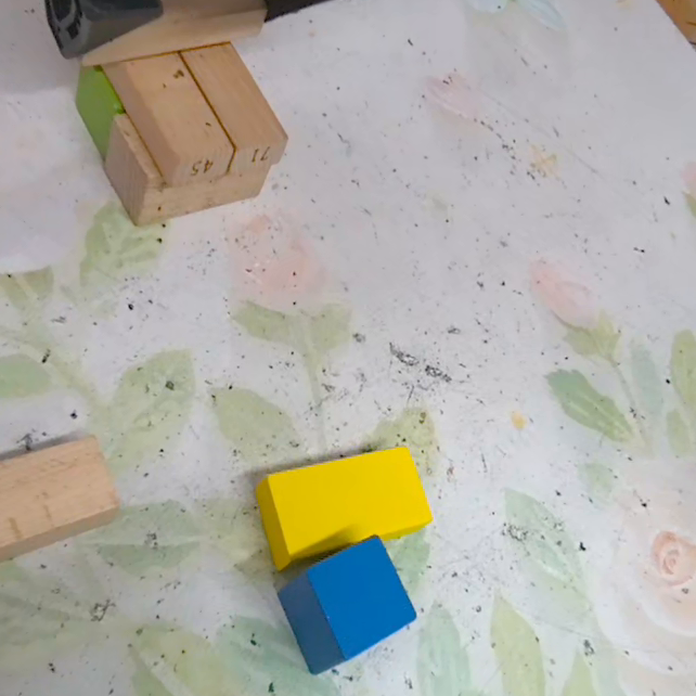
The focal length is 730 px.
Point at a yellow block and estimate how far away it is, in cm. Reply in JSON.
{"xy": [342, 505], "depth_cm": 26.4}
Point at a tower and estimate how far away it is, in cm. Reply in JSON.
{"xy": [190, 128], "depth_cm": 27.3}
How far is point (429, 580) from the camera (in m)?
0.28
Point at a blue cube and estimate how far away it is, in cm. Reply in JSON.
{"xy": [347, 600], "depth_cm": 23.4}
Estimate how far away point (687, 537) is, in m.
0.35
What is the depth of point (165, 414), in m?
0.27
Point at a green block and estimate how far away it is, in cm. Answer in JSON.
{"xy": [98, 104], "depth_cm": 29.1}
